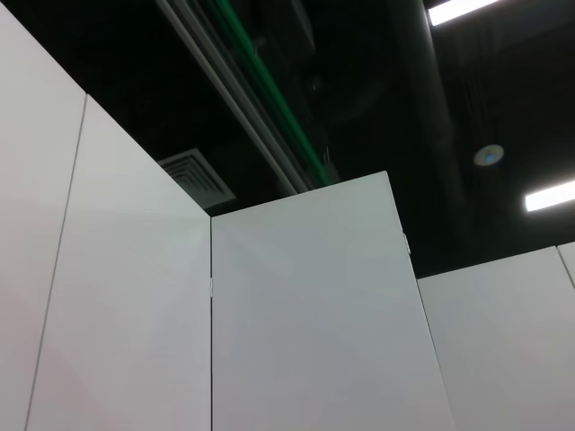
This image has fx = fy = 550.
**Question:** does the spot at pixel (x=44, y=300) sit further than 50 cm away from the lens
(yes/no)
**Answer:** yes

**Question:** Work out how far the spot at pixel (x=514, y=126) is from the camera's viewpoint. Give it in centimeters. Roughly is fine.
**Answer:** about 365 cm

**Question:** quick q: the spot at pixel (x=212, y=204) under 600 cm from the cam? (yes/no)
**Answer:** yes

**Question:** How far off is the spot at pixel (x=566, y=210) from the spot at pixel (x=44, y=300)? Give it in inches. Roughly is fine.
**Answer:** about 168 in

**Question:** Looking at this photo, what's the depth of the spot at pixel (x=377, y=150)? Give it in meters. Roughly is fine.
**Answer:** about 3.81 m

